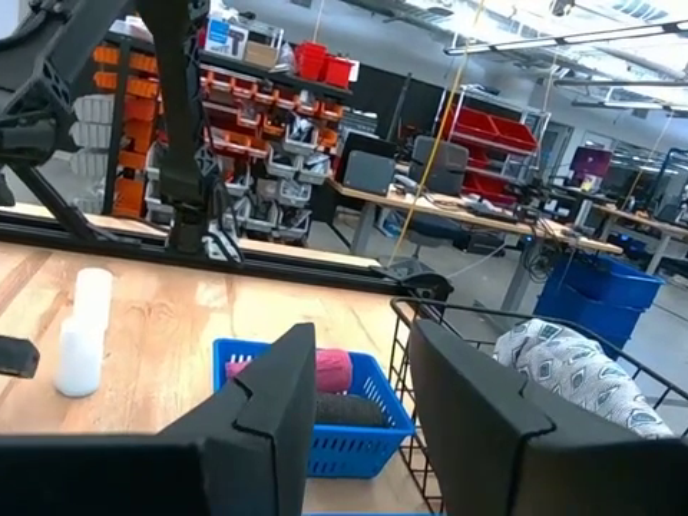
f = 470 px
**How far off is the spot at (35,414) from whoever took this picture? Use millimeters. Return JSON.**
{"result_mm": 342}

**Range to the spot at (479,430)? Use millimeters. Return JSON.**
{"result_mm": 71}

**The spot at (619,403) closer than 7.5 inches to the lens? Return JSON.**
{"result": false}

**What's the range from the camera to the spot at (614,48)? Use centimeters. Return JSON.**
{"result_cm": 454.2}

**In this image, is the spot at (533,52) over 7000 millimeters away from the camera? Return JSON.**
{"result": false}

